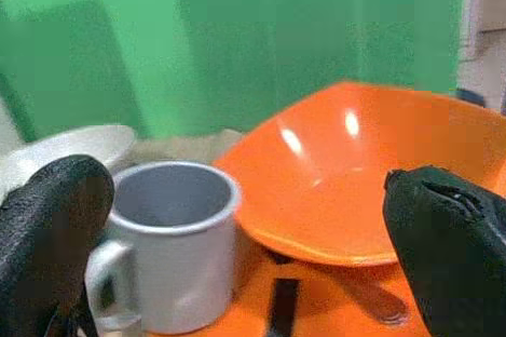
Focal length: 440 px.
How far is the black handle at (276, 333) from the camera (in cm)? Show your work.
Actual span ~ 1.5 cm
Opposite edges: (266, 331), (292, 336)
Span in the image = sqrt((292 - 266)**2 + (336 - 331)**2) = 26 px
Depth = focal length * actual span / span in the image = 440 * 1.5 / 26 = 25.4 cm
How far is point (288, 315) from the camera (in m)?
0.27
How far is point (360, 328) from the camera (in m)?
0.25
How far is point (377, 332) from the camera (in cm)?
24.3
